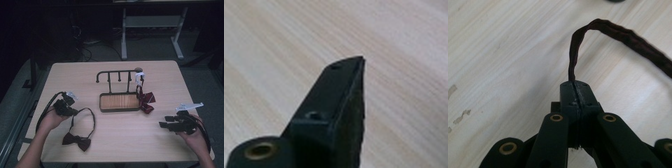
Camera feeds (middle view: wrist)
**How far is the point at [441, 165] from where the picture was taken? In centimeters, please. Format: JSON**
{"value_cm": 13.9}

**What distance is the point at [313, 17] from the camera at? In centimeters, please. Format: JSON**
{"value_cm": 19.5}

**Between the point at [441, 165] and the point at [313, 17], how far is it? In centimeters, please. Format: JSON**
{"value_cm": 10.1}

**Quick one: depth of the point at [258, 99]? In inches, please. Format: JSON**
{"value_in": 7.4}

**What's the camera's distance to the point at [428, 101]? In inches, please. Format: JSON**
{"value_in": 5.9}

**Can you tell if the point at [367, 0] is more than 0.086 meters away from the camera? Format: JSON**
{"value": true}

